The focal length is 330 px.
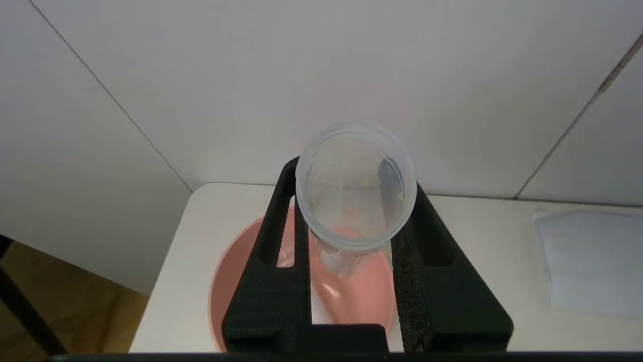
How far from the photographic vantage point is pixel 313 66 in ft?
0.811

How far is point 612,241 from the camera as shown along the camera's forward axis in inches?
12.58

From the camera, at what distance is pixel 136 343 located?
323 millimetres

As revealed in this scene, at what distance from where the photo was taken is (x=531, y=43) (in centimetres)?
21.1

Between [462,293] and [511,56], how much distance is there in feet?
0.692

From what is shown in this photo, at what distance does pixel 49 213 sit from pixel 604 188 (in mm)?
749

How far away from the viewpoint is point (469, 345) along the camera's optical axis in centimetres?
6.4

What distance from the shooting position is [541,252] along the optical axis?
0.325m

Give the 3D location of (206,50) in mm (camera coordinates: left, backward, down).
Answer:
(85, -246, -98)

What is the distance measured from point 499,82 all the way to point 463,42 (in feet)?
0.155

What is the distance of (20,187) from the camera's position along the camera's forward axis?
44.3cm

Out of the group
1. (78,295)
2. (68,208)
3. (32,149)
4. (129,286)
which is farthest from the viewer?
(78,295)

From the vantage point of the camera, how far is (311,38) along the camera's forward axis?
0.749 ft

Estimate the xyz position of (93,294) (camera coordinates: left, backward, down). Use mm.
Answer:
(812, -1156, 417)

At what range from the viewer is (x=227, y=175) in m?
0.395

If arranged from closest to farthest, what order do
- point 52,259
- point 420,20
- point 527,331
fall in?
1. point 420,20
2. point 527,331
3. point 52,259

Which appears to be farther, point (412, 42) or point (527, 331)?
point (527, 331)

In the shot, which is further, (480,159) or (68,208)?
(68,208)

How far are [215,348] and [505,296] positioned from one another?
28.3 cm

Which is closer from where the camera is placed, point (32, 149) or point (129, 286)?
point (32, 149)

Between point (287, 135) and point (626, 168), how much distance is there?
31.9cm

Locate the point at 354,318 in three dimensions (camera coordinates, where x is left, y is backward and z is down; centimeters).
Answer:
(-3.4, -29.9, 12.9)
